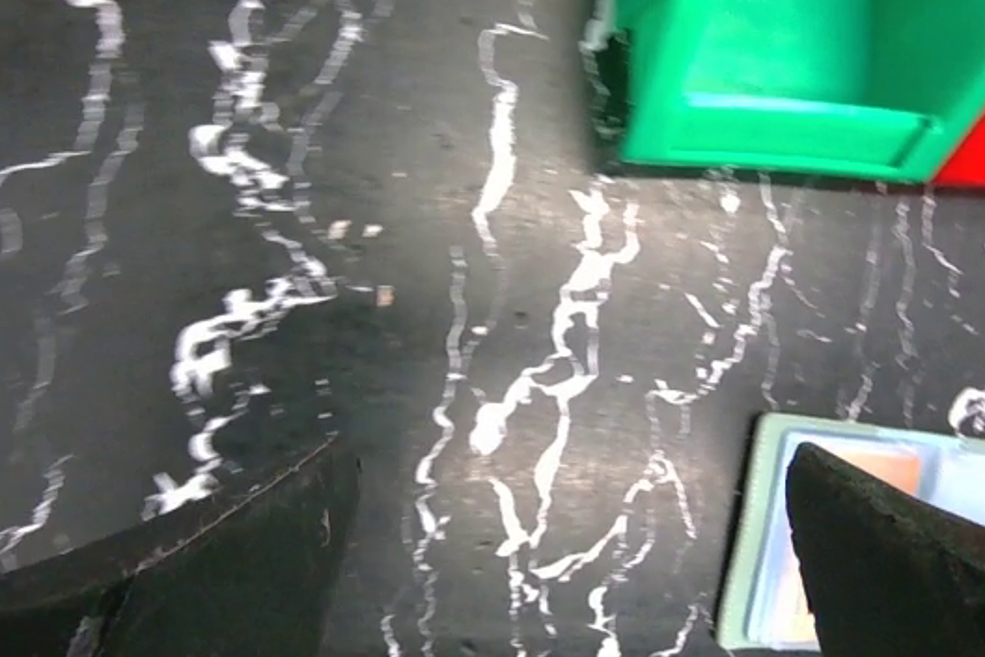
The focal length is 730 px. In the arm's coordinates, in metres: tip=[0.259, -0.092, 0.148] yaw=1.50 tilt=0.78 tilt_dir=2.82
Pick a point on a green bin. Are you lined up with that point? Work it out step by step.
Green bin: at (842, 43)
Spot straight below the gripper: (491, 373)
Error right in the picture ≈ 0.140 m
Error up in the picture ≈ 0.130 m
Picture right, in the arm's axes = (cos(yaw), sin(yaw)) = (cos(1.50), sin(1.50)) = (0.071, 0.997)
Picture up, in the arm's axes = (-sin(yaw), cos(yaw)) = (-0.997, 0.071)
Move = error right × picture right + error up × picture up = 0.140 × (0.071, 0.997) + 0.130 × (-0.997, 0.071) = (-0.120, 0.149) m
Target = tip + move = (0.259, -0.092) + (-0.120, 0.149) = (0.139, 0.057) m
Distance to move = √((-0.120)² + 0.149²) = 0.191 m
Lined up (within 0.02 m)? 0.191 ≥ 0.02, so no
